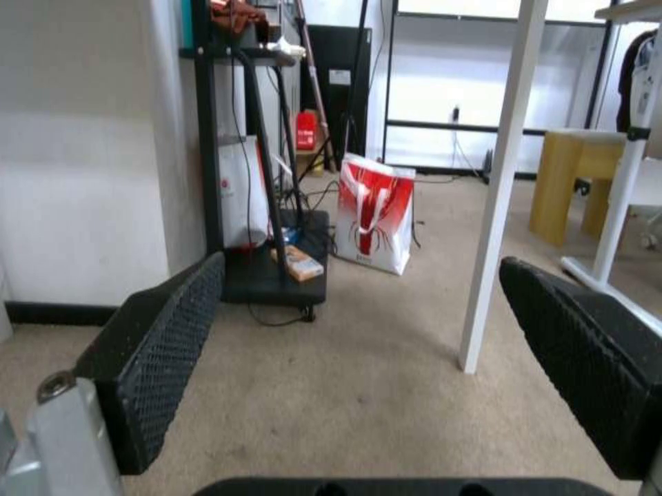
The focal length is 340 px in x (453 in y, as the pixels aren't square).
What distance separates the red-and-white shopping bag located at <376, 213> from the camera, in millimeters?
1259 mm
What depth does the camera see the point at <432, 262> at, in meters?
1.44 m
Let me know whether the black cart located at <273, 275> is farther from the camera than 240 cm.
Nope
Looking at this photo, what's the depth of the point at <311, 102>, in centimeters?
277 cm
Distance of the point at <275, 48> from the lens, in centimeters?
100 cm
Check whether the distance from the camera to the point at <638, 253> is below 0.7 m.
Nope
